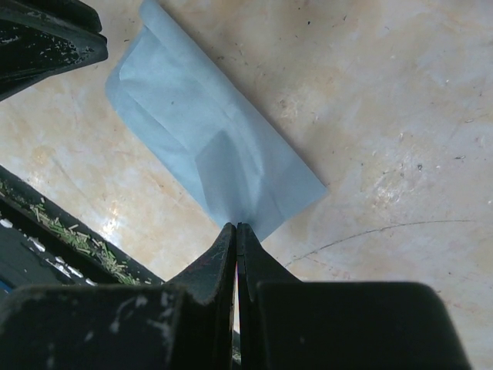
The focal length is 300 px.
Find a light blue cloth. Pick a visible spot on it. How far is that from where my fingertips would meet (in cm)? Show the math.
Where the fingertips would meet: at (238, 228), depth ≈ 14.9 cm
Light blue cloth: at (166, 90), depth ≈ 17.2 cm
Ahead = object depth - fingertip depth = 17.2 - 14.9 = 2.3 cm
Right of the fingertips ≈ -4.2 cm
Down from the fingertips ≈ -7.6 cm
Straight-line distance = sqrt(ahead^2 + right^2 + down^2) = sqrt(2.3^2 + (-4.2)^2 + (-7.6)^2) = 9.0 cm
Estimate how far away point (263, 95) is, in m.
0.162
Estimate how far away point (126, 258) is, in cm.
24.2
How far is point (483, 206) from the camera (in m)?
0.148
